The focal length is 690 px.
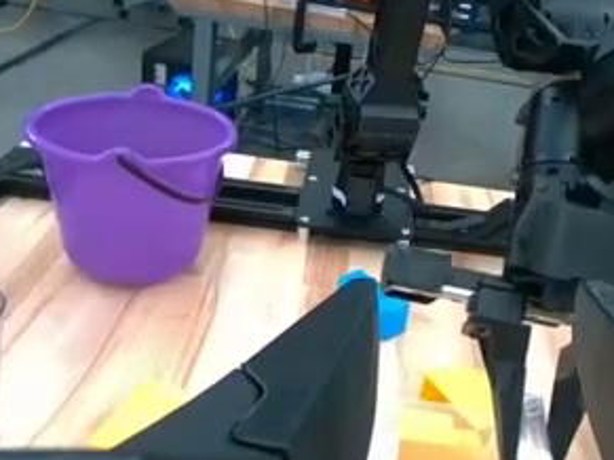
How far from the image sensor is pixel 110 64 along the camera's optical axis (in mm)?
4034

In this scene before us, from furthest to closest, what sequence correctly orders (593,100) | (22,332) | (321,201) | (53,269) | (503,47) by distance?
(321,201) > (53,269) > (22,332) > (503,47) > (593,100)

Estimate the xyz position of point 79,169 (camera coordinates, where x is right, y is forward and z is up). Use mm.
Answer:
(-173, 563, 48)

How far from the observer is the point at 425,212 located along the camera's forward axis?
79.2 cm

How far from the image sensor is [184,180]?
580mm

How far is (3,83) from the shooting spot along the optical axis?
3598 mm

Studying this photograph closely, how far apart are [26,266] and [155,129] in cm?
16.6

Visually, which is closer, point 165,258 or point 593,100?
point 593,100

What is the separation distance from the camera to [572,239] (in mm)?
304

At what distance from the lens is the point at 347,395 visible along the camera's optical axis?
80 millimetres

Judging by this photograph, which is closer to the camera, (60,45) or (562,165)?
(562,165)

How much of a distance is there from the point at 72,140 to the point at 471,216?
16.26 inches

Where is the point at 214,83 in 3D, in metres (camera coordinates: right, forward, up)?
(-0.283, 2.213, 0.465)

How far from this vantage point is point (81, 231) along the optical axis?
60.7 cm

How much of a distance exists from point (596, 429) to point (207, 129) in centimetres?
59.3

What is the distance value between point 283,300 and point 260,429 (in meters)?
0.581

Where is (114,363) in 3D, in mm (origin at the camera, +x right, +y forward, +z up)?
(-141, 551, -100)

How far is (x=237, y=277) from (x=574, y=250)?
0.412m

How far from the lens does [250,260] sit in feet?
2.293

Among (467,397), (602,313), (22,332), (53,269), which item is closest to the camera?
(602,313)

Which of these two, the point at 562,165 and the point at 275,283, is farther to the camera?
the point at 275,283

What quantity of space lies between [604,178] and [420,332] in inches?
11.83

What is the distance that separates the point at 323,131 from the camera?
77.0 centimetres
